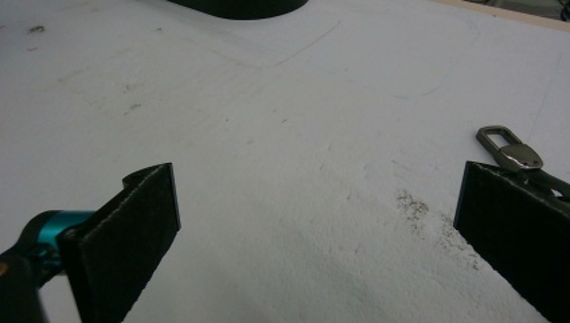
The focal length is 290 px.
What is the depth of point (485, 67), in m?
0.256
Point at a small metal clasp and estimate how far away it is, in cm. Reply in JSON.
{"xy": [515, 156], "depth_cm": 17.9}
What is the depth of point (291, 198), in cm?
17.6
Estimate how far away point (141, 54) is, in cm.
30.1
